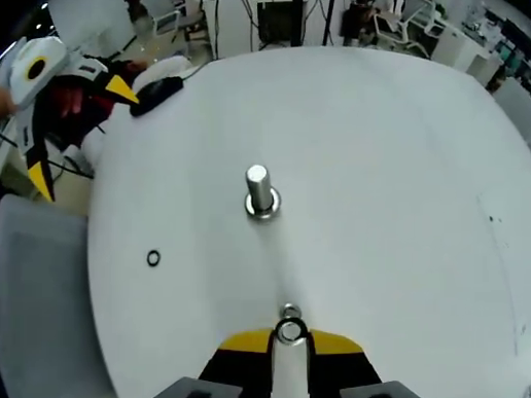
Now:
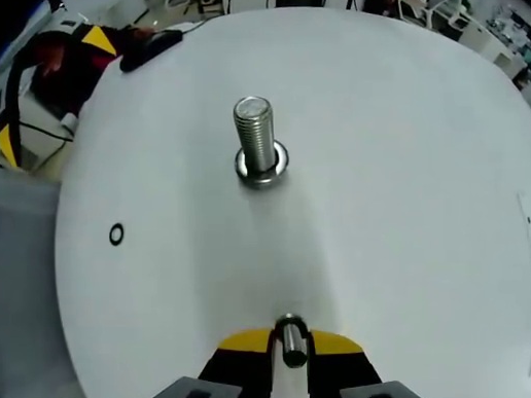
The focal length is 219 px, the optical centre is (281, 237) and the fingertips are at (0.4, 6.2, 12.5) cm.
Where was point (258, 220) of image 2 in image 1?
[263, 245]
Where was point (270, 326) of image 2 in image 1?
[270, 327]
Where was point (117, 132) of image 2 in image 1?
[138, 174]
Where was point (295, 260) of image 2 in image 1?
[291, 273]
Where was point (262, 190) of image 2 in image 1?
[265, 223]
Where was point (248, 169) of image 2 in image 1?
[254, 208]
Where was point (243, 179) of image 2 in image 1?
[250, 215]
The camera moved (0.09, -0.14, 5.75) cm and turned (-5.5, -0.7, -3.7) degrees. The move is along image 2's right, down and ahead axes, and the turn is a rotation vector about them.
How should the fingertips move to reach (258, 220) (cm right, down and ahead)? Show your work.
Match in image 1: (263, 245)
Lens distortion: small
Corrected for the turn = (263, 245) rotated by (5.5, 0.7, 3.7) degrees = (266, 223)
Disparity in x = 266 − 258 = 8 px, too small to triangulate
Estimated depth ≈ 14.7 cm
Right of the camera = (x − centre x) × depth / focal length = (258 − 281) × 14.7 / 219 = -1.5 cm
Down from the camera = (y − centre y) × depth / focal length = (220 − 237) × 14.7 / 219 = -1.1 cm
From the fingertips = (right, down, depth) − fingertips = (-1.5, -1.1, 14.7) − (0.4, 6.2, 12.5) = (-1.9, -7.3, 2.2) cm
If I closed now, would that point be between the fingertips? no
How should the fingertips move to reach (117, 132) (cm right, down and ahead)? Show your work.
Match in image 1: (138, 174)
Lens distortion: too large to triangulate
Estimated depth ≈ 16.9 cm
Right of the camera ≈ -18.0 cm
Down from the camera ≈ -11.6 cm
From the fingertips = (right, down, depth) − fingertips = (-18.0, -11.6, 16.9) − (0.4, 6.2, 12.5) = (-18.4, -17.8, 4.4) cm
If I closed now, would that point be between the fingertips? no
